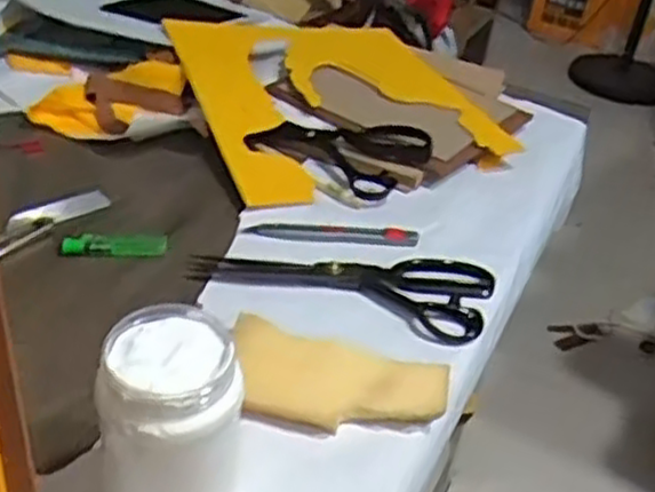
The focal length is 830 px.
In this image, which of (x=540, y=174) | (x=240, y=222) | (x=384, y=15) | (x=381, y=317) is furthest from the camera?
(x=384, y=15)

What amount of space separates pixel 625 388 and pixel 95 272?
1296mm

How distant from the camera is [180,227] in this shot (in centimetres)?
73.0

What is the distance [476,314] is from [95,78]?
48.8 centimetres

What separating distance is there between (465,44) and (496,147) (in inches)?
55.19

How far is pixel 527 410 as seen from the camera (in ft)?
5.224

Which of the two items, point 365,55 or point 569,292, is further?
point 569,292

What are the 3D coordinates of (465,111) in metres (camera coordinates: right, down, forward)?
(0.147, -0.143, 0.889)

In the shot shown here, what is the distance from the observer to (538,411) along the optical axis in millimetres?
1596

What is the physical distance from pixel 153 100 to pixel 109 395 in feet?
1.742

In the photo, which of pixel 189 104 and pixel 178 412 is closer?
pixel 178 412

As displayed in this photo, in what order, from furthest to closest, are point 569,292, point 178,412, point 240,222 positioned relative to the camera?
point 569,292 → point 240,222 → point 178,412

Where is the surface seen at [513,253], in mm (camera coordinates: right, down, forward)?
(172, 7, 768)

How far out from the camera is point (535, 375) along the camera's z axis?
1651 millimetres

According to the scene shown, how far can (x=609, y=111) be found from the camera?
2.503m

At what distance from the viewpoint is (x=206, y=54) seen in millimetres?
907

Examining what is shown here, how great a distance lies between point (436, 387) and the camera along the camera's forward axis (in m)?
0.580

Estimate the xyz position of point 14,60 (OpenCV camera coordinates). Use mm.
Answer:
(-356, -211, 946)

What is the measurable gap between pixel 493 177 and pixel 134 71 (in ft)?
1.284

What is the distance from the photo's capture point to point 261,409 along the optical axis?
56.2 cm

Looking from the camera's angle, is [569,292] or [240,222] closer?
[240,222]

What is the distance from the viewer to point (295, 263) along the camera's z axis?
2.268 ft

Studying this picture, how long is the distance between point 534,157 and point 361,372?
0.386 meters
